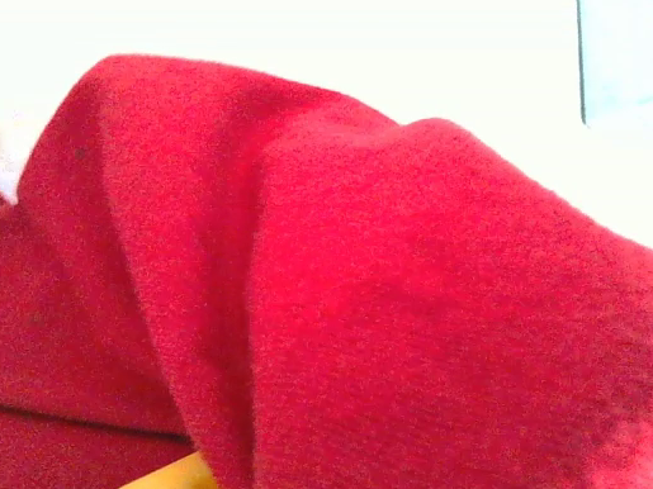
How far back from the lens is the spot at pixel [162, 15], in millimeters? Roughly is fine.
218 mm
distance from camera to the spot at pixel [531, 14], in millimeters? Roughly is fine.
434 mm
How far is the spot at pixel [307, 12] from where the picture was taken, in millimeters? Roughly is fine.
273 mm
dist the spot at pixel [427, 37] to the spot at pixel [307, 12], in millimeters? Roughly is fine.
101 mm
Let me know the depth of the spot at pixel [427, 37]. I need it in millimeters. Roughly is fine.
336 mm
